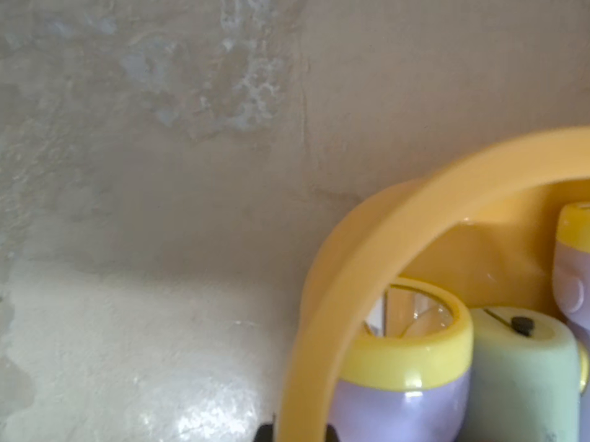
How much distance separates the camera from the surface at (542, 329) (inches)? 4.8 inches.
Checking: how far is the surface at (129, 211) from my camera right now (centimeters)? 13.0 centimeters.
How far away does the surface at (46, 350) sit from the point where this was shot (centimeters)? 13.4 centimeters.
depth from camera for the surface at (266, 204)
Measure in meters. 0.134 meters.
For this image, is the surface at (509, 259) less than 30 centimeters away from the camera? Yes.
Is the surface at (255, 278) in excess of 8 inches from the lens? No.
